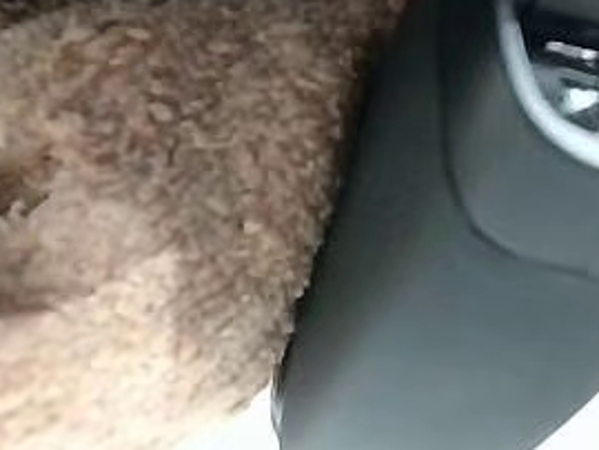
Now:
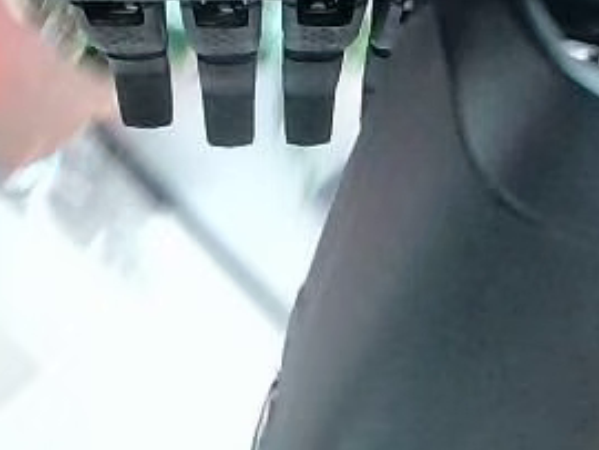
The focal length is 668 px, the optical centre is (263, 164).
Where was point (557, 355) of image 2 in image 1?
on the gripper
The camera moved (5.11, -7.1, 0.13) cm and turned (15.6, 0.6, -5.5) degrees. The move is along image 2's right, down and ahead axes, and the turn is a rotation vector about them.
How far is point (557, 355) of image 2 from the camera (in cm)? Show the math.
Same point in image 1: it moves with the camera, so can't triangulate
Estimated depth ≈ 6.4 cm
